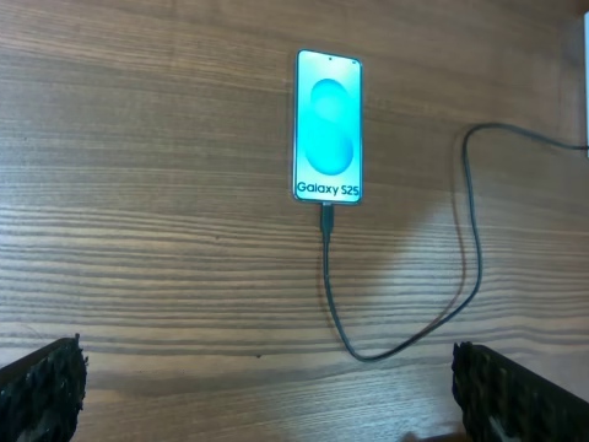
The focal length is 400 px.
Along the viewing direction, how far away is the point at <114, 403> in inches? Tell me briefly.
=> About 12.0 inches.
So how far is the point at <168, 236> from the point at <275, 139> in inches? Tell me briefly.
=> Looks like 5.2 inches.
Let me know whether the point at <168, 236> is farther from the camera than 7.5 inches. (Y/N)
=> Y
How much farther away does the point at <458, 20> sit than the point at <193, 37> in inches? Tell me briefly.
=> By about 4.6 inches.
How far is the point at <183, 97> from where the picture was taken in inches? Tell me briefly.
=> About 13.4 inches.
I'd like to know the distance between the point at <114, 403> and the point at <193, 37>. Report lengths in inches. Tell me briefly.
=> Straight line: 12.4 inches.
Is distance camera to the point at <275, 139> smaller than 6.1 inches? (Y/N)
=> N
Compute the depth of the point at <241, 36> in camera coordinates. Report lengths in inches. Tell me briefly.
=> I'd estimate 14.4 inches.
